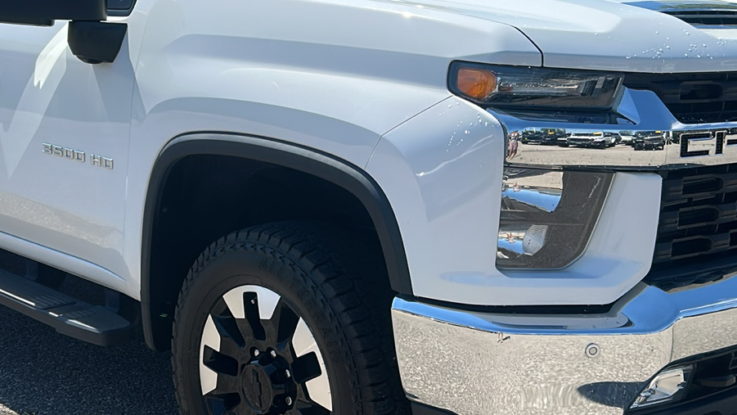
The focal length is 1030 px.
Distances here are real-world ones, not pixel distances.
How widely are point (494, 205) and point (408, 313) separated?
0.32 meters

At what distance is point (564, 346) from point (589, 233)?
259 mm

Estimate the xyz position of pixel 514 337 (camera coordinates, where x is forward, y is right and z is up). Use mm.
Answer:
(2257, 311, -277)

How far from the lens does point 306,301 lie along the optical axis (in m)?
2.55

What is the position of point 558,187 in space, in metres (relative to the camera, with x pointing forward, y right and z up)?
(2.30, 0.41, 0.04)

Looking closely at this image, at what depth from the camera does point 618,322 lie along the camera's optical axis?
7.58 feet

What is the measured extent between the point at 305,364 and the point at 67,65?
1.30m

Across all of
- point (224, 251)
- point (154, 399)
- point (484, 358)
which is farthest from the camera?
point (154, 399)

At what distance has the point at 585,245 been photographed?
7.65 ft

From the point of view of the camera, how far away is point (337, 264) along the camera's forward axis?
2.57m

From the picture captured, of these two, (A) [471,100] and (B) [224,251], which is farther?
(B) [224,251]

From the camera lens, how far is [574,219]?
2.33 metres

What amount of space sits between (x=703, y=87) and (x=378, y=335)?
37.7 inches

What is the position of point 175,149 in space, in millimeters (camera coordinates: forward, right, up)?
(2852, -541, 162)

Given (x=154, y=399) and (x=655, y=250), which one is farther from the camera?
(x=154, y=399)

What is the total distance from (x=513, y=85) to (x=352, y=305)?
654 millimetres

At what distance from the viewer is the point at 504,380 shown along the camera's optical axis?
228 cm

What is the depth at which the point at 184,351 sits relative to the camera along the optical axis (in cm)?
296

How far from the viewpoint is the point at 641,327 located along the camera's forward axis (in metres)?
2.31

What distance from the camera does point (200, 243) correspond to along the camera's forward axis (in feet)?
10.4

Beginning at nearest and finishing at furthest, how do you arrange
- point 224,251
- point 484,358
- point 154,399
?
point 484,358 < point 224,251 < point 154,399

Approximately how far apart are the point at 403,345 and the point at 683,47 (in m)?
0.93
